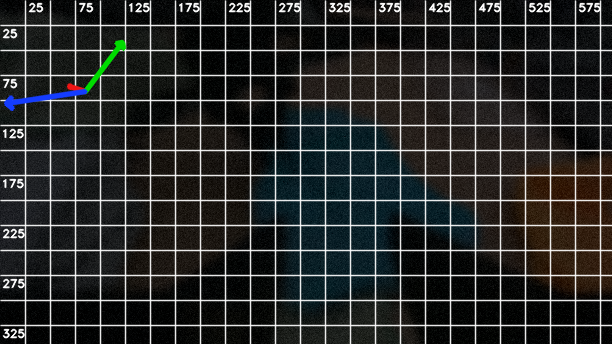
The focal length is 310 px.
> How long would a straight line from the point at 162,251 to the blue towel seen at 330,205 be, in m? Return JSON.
{"value_m": 0.124}
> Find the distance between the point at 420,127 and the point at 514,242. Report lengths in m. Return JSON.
{"value_m": 0.158}
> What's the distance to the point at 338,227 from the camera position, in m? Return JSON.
{"value_m": 0.225}
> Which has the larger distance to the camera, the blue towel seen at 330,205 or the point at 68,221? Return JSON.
{"value": "blue towel seen at 330,205"}
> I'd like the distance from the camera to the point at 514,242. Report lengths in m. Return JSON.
{"value_m": 0.255}
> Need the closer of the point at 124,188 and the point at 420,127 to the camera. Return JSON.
{"value": "point at 124,188"}
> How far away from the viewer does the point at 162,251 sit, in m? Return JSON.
{"value_m": 0.209}
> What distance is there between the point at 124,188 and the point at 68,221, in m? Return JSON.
{"value_m": 0.042}
